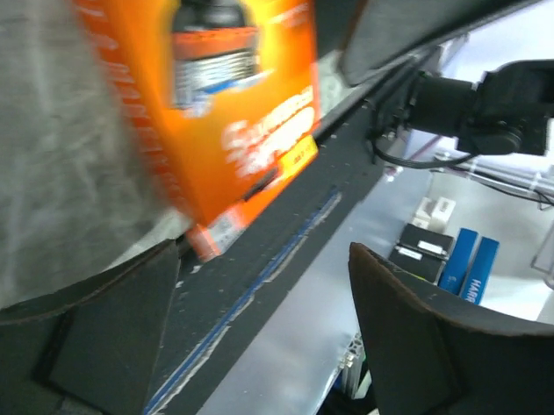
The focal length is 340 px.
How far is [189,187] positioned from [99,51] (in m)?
0.057

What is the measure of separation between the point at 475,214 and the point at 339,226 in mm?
635

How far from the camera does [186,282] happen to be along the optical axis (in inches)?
7.63

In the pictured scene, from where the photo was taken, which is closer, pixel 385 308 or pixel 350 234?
pixel 385 308

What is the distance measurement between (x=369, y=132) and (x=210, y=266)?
8.77 inches

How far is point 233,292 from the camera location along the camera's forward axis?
0.237m

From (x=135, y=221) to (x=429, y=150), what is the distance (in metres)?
0.459

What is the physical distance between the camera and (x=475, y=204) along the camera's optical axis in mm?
824

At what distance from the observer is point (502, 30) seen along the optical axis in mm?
559

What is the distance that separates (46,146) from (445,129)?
37.5cm

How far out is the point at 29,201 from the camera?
114 mm

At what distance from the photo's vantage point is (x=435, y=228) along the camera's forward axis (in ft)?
2.423

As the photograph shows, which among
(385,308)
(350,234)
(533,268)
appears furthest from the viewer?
(533,268)

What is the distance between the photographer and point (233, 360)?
0.265 m

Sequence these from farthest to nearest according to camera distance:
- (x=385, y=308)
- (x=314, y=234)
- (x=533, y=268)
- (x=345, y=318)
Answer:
(x=533, y=268) > (x=345, y=318) > (x=314, y=234) > (x=385, y=308)

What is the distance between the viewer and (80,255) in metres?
0.136

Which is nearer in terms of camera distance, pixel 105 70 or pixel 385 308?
pixel 385 308

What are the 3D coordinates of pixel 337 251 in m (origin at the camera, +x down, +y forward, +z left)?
(0.050, 0.394, -0.069)

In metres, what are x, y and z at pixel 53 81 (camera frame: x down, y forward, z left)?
(-0.040, 0.108, 0.071)

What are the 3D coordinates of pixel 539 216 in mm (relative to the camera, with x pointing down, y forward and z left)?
(20, 766, -591)

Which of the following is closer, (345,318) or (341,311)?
(341,311)

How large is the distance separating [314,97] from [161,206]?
101 mm

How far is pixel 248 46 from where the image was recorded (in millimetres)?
140
